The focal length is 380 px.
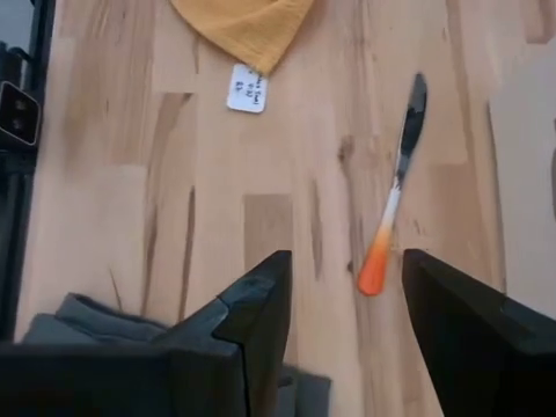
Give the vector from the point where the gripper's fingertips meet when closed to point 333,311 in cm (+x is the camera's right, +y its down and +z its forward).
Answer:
(2.8, 7.1, 21.6)

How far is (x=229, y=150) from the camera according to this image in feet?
1.167

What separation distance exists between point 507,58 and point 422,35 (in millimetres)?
96

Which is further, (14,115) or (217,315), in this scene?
(14,115)

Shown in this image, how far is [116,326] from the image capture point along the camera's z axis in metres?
0.310

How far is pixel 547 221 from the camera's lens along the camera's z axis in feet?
0.889

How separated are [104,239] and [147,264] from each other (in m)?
0.044

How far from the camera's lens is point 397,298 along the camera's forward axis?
1.065ft

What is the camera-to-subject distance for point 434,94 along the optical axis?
366 millimetres

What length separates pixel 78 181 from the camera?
0.351 metres

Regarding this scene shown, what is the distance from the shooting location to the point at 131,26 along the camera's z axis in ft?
1.256

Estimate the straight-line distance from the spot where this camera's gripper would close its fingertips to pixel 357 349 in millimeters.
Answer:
238

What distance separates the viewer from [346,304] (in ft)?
1.065

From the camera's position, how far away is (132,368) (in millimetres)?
35

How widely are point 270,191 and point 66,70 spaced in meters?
0.228

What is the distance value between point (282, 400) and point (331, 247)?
0.131 m

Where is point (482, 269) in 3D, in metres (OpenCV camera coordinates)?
(0.190, 0.057, 0.329)

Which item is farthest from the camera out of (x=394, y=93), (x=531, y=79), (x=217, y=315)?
(x=394, y=93)

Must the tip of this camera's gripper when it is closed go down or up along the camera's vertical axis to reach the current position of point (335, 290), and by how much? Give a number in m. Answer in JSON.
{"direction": "down", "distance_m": 0.054}

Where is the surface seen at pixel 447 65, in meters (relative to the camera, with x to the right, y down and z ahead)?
(0.177, -0.150, 0.373)

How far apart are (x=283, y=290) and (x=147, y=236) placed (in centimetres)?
27.6

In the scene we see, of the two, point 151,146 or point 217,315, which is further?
point 151,146

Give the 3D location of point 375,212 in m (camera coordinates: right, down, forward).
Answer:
(0.092, 0.004, 0.341)

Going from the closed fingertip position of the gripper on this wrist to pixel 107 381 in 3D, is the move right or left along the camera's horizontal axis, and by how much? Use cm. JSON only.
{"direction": "left", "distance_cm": 3.6}

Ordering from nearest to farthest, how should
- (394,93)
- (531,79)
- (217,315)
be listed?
(217,315) → (531,79) → (394,93)

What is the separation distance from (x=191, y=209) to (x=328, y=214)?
124mm
